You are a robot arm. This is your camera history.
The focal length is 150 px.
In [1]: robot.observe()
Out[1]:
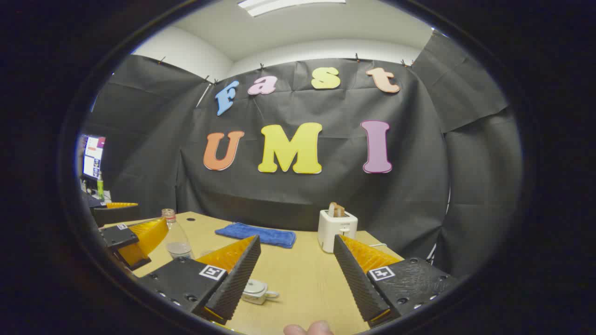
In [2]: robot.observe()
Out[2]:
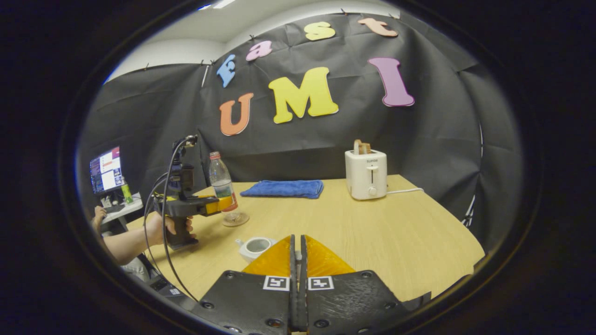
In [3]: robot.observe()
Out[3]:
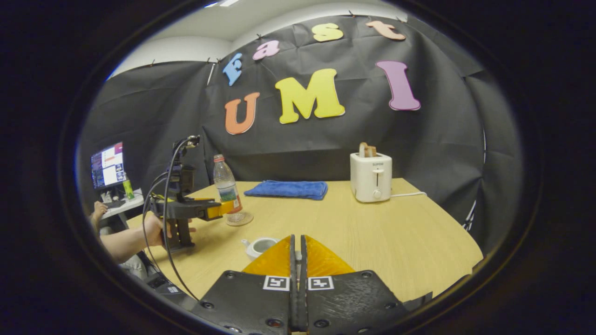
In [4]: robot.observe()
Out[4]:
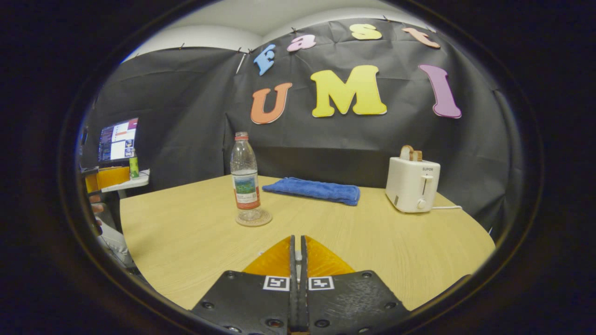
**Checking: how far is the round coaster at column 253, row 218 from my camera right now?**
I'd estimate 36.1 centimetres.

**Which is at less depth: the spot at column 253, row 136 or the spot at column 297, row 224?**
The spot at column 297, row 224.

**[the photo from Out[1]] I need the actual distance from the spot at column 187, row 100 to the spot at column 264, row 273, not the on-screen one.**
Somewhere around 169.0 centimetres.

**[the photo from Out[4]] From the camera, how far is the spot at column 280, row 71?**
I'd say 83.6 centimetres.

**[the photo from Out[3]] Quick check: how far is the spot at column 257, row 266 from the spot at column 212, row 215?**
I'd say 27.7 centimetres.

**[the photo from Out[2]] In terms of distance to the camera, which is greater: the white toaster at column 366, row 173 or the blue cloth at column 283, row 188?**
I'd go with the blue cloth.

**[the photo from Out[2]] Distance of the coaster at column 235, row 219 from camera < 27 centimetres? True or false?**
false

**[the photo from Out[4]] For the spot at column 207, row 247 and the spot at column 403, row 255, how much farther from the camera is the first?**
Looks like 4.2 centimetres.

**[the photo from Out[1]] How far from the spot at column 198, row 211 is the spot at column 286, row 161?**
Somewhere around 83.9 centimetres.

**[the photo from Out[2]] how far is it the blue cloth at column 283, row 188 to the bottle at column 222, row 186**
approx 33.1 centimetres

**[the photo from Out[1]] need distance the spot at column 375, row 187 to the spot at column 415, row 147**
About 37.1 centimetres, straight-line.

